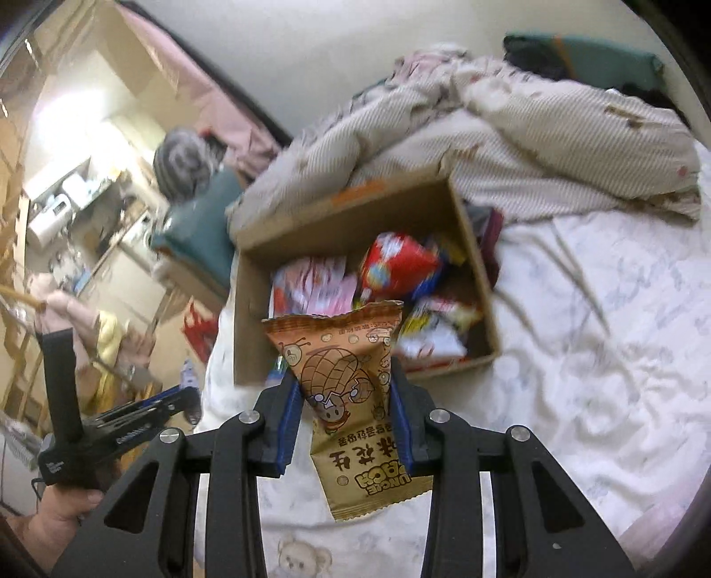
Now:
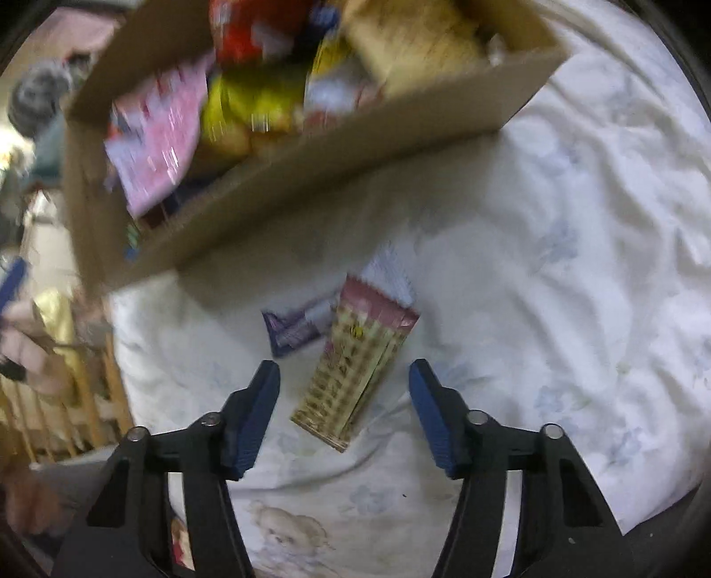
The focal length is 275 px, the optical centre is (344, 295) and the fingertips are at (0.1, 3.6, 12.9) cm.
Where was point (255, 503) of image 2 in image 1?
[286, 537]
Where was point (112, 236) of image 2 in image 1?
[259, 354]
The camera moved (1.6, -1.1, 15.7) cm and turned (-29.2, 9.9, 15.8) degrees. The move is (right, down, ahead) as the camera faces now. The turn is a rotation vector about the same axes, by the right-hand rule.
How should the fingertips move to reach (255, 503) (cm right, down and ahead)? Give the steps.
In image 1: (286, 537)
Lens distortion: too large to triangulate
Estimated depth ≈ 16.1 cm
Right of the camera ≈ -7.0 cm
Down from the camera ≈ 16.3 cm
From the fingertips = (right, down, depth) - fingertips = (-7.0, 16.3, 16.1) - (0.1, 3.6, 12.9) = (-7.1, 12.7, 3.2) cm
Would the fingertips close on that exact spot? no
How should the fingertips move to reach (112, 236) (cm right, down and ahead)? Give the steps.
In image 1: (259, 354)
Lens distortion: too large to triangulate
Estimated depth ≈ 15.5 cm
Right of the camera ≈ -18.4 cm
Down from the camera ≈ -4.7 cm
From the fingertips = (right, down, depth) - fingertips = (-18.4, -4.7, 15.5) - (0.1, 3.6, 12.9) = (-18.5, -8.3, 2.6) cm
Would the fingertips close on that exact spot? no
